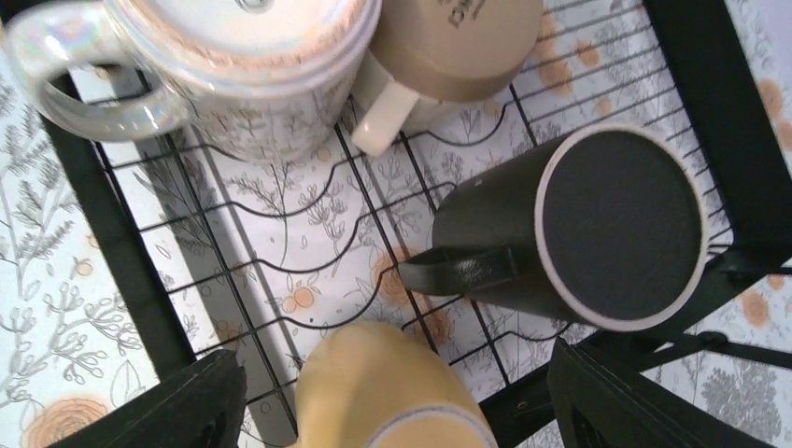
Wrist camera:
Which way must you shift to be aligned with the mug near <570, 232>: left or right? -> right
Which way must you shift to be aligned with the dish rack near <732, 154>: left or right? -> right
Estimate depth: the mug near <570, 232>. -> approximately 0.150 meters
How far must you still advance to be level with the dish rack? -> approximately 0.239 meters
